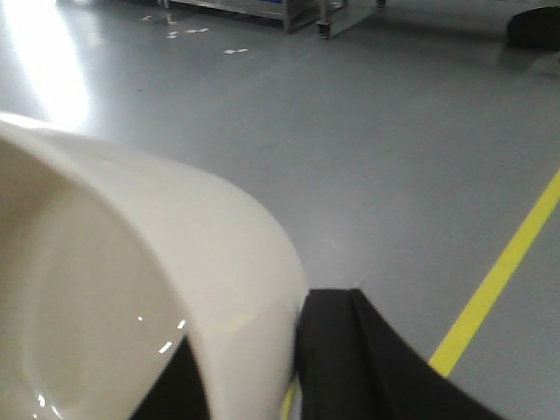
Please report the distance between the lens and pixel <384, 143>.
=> 202.2 cm
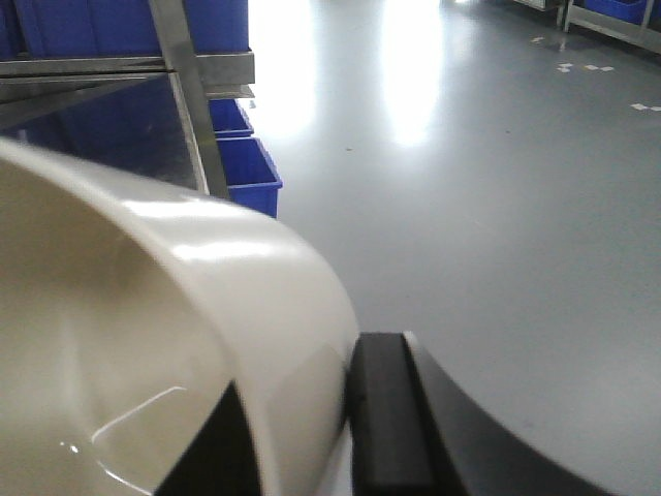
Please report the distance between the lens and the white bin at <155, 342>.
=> 16.4 cm
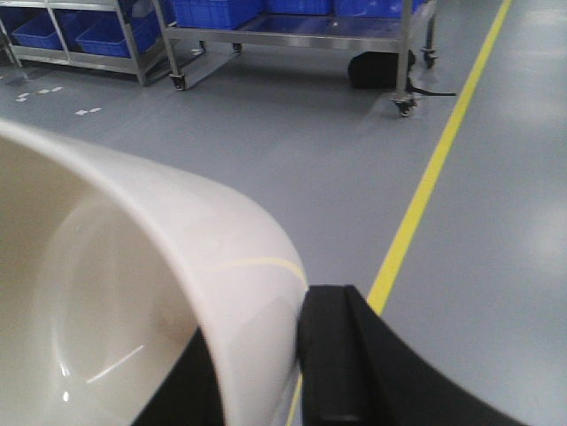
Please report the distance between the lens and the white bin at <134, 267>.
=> 16.3 cm
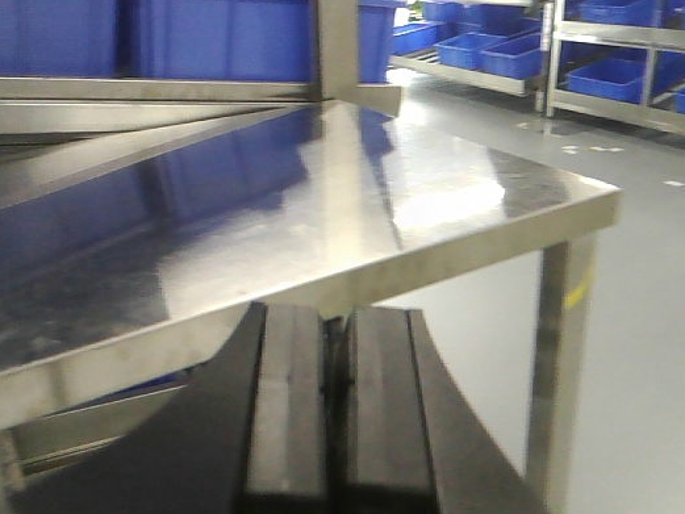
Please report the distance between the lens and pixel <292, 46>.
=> 104.0 cm
